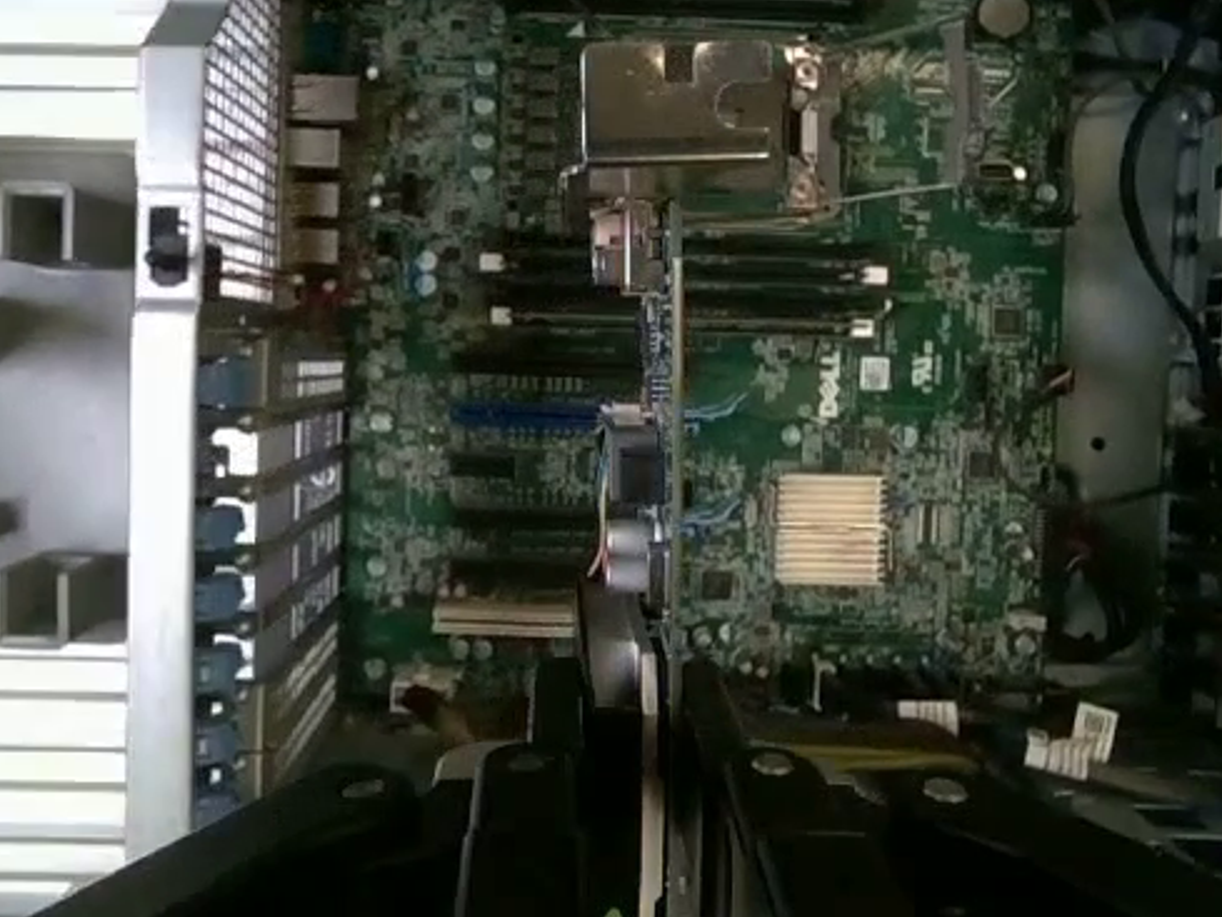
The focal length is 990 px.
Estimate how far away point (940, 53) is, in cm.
38.8
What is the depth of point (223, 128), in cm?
29.8
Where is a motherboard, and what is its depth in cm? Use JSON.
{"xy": [863, 328], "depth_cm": 37.4}
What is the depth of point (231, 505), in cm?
28.0
